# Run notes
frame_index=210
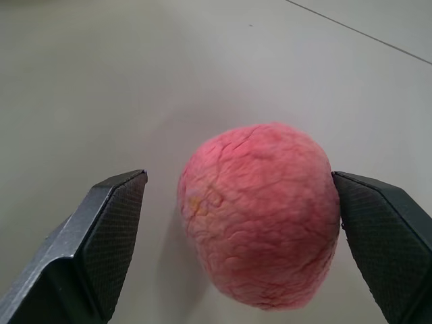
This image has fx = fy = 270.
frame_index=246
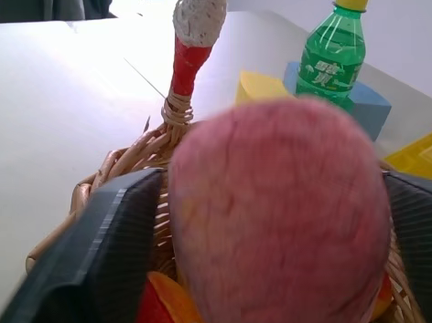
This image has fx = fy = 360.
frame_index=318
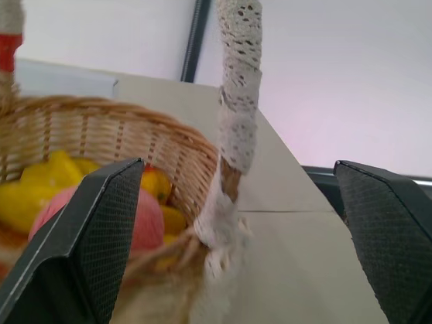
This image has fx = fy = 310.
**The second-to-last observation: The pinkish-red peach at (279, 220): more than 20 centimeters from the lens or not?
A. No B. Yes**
A

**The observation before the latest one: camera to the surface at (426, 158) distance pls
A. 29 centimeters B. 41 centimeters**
A

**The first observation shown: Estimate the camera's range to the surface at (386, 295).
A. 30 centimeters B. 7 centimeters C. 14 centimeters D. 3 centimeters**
B

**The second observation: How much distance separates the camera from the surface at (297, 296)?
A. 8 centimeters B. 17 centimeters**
A

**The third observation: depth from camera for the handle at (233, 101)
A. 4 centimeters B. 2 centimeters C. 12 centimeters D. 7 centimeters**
C

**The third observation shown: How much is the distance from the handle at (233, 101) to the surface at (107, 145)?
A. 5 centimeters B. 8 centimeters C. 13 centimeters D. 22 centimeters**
D

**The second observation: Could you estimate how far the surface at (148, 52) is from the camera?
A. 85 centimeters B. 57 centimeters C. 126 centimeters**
B

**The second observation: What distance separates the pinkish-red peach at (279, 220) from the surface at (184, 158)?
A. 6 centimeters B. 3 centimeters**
B

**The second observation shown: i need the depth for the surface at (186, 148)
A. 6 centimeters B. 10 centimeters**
B

